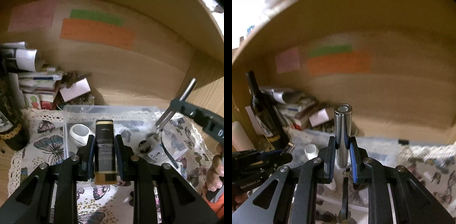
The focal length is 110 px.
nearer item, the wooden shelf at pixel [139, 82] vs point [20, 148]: Point [20, 148]
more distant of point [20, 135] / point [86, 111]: Point [86, 111]
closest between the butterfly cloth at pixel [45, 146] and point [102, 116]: The butterfly cloth at pixel [45, 146]
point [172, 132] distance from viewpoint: 34.6 centimeters
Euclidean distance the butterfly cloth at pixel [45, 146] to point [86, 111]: 12.6 centimeters
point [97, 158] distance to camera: 10.1 centimeters
